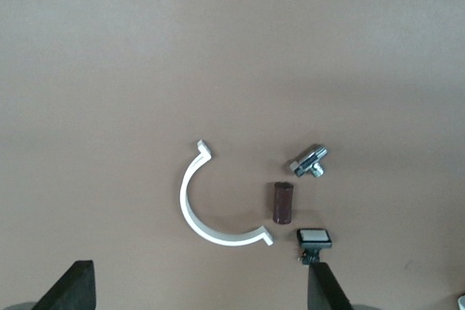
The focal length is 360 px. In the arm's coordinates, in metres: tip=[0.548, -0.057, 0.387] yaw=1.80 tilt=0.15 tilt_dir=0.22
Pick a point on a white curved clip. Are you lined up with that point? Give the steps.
White curved clip: pixel (209, 234)
Spot straight below the gripper: (217, 126)
Offset right in the image ~ -0.017 m
Offset up in the image ~ -0.173 m
Image right, in the arm's axes = (cos(yaw), sin(yaw)) = (cos(1.80), sin(1.80)) = (-0.227, 0.974)
Image up, in the arm's axes = (-sin(yaw), cos(yaw)) = (-0.974, -0.227)
Move = offset right * image right + offset up * image up = -0.017 * (-0.227, 0.974) + (-0.173) * (-0.974, -0.227) = (0.172, 0.023) m
Target = tip + move = (0.548, -0.057) + (0.172, 0.023) = (0.720, -0.034) m
Length of the move = sqrt(0.172**2 + 0.023**2) = 0.174 m
Lined up (within 0.02 m)? 0.174 >= 0.02, so no
